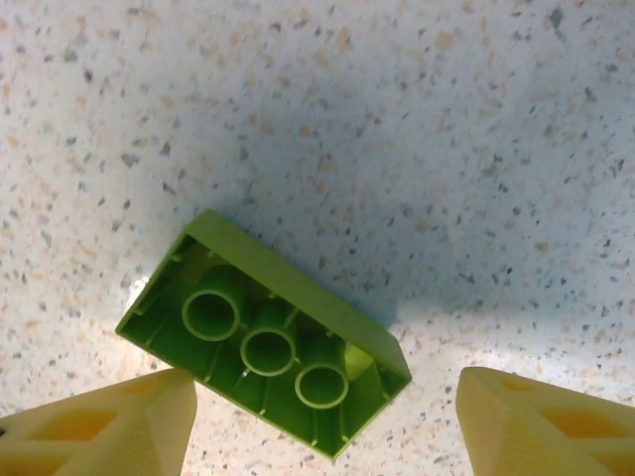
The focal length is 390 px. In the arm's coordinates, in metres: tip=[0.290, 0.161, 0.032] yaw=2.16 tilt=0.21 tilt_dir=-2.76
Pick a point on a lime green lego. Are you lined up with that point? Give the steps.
Lime green lego: at (276, 319)
Where the gripper would land: (324, 379)
Gap right in the picture: about -0.011 m
Gap up in the picture: about 0.016 m
Picture right, in the arm's axes = (cos(yaw), sin(yaw)) = (cos(2.16), sin(2.16)) = (-0.556, 0.831)
Picture up, in the arm's axes = (-sin(yaw), cos(yaw)) = (-0.831, -0.556)
Move = gap right * picture right + gap up * picture up = -0.011 * (-0.556, 0.831) + 0.016 * (-0.831, -0.556) = (-0.007, -0.018) m
Goal = tip + move = (0.290, 0.161) + (-0.007, -0.018) = (0.283, 0.143) m
Length of the move = sqrt((-0.007)^2 + (-0.018)^2) = 0.019 m
Lined up (within 0.02 m)? 0.019 < 0.02, so yes
